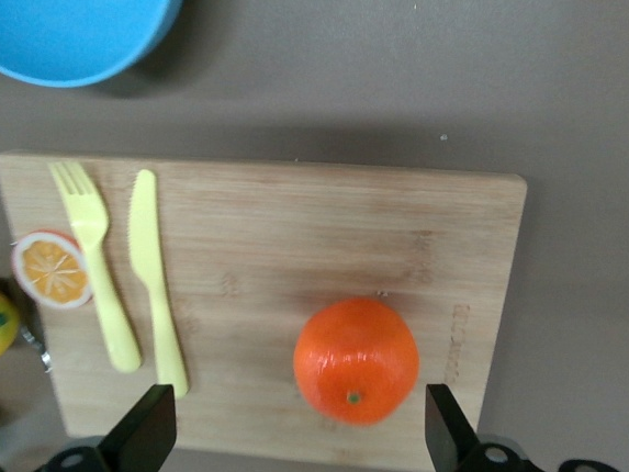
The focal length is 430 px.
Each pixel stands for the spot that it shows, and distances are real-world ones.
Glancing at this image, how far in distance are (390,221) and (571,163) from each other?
0.113 meters

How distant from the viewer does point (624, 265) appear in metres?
0.265

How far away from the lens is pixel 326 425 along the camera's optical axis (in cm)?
32.4

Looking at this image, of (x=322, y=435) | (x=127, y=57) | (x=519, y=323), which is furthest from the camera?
(x=322, y=435)

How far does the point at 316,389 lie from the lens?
24.4 centimetres

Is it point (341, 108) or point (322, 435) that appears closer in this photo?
point (341, 108)

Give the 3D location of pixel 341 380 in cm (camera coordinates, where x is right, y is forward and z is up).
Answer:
(1.5, 23.6, -8.0)

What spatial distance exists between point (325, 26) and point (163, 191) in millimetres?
139

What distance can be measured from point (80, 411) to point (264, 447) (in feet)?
0.500

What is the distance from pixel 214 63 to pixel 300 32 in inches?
2.10

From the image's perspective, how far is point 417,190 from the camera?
249mm

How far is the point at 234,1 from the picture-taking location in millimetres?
236

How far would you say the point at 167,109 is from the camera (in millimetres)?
263

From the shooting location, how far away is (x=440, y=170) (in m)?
0.254

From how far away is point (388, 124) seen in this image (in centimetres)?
25.1

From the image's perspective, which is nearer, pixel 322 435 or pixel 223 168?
pixel 223 168

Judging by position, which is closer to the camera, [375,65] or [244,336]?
[375,65]

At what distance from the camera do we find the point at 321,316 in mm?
259

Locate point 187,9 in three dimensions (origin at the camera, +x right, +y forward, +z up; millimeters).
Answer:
(-72, 242, 129)

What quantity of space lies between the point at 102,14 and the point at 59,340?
0.232 m

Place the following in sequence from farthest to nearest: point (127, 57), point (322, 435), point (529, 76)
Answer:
point (322, 435), point (529, 76), point (127, 57)

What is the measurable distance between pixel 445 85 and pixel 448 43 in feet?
0.072

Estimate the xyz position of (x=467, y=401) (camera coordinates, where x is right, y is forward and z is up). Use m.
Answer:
(0.109, 0.300, -0.118)
